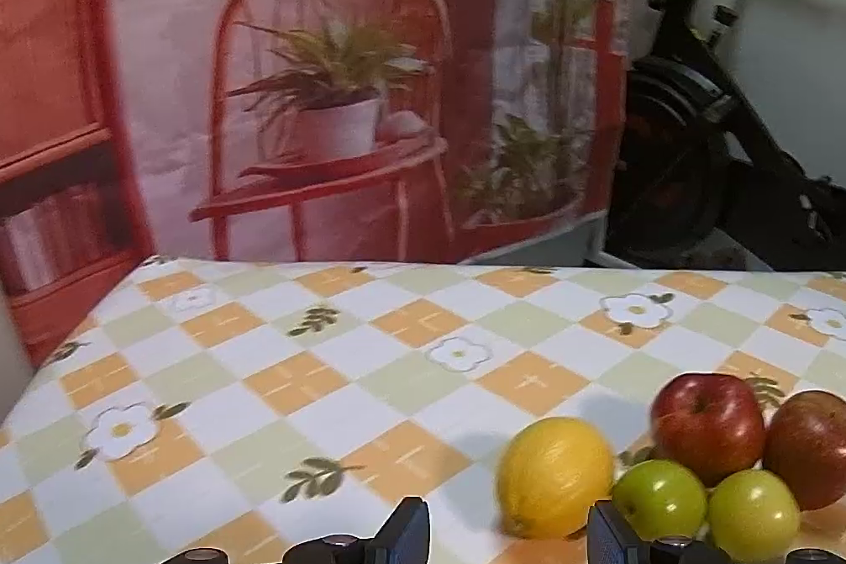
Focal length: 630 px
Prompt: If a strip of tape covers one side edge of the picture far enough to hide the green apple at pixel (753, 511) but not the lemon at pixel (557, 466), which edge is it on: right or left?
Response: right

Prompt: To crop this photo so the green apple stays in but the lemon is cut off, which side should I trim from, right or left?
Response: left

